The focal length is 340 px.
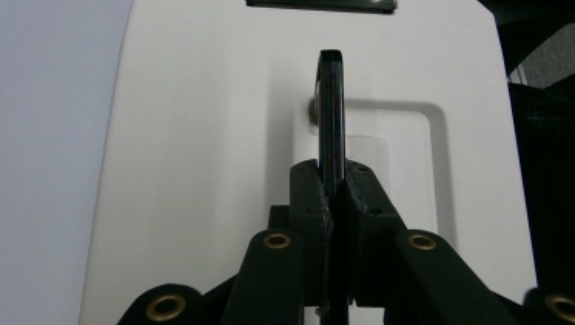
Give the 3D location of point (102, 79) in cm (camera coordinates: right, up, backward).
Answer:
(-19.1, 8.6, -35.1)

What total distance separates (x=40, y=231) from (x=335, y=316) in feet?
1.029

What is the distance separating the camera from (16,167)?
0.318 metres

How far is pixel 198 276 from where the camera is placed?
6.52 inches

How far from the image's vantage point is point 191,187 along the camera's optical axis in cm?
17.5

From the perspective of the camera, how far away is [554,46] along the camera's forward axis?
1.252 m

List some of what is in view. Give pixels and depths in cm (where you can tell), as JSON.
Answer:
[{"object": "white lid", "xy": [205, 171]}, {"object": "black handle", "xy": [330, 110], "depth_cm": 10.4}]

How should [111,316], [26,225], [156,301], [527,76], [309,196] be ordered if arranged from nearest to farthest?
[156,301]
[309,196]
[111,316]
[26,225]
[527,76]

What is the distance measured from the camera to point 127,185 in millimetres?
172

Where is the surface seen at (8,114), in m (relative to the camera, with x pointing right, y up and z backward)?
(-0.271, 0.046, -0.333)

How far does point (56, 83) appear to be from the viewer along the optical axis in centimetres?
34.6

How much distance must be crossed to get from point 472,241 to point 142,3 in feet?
0.748

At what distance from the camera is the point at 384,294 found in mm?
79

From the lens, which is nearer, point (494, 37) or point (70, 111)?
point (494, 37)

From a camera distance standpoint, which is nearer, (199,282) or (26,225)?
(199,282)

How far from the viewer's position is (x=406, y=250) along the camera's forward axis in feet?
0.221

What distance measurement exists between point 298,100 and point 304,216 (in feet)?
0.397
